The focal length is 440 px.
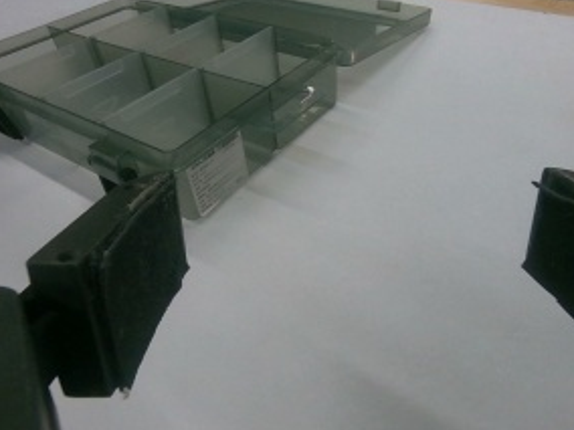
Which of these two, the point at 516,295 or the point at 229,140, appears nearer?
the point at 516,295

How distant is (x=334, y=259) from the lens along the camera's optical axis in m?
0.186

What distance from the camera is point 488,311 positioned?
159 mm

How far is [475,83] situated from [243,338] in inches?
8.79

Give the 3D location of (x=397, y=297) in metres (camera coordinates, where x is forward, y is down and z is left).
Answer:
(0.169, 0.032, -0.043)

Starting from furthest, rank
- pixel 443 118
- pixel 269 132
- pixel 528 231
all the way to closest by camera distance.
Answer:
pixel 443 118
pixel 269 132
pixel 528 231

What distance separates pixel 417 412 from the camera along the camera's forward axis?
0.137 meters

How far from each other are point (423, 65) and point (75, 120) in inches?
8.80

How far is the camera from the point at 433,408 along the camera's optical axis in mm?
137

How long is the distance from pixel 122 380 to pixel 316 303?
10.5 centimetres

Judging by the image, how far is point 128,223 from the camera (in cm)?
7.8

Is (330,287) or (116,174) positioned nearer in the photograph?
(330,287)

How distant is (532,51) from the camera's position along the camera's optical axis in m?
0.301

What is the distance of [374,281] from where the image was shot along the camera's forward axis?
0.577 ft

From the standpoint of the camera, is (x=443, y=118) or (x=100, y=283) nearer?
(x=100, y=283)

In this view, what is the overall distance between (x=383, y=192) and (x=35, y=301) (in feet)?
0.550

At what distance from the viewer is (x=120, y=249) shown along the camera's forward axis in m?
0.074

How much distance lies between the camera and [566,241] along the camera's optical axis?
0.085m

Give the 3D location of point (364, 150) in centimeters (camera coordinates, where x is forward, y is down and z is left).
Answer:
(23.9, -3.6, -4.3)

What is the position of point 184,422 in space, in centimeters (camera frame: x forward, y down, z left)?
(14.5, 6.7, 3.2)

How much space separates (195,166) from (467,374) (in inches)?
5.18

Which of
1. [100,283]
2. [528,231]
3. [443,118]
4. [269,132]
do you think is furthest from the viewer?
[443,118]

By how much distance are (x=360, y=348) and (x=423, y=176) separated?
10.1cm
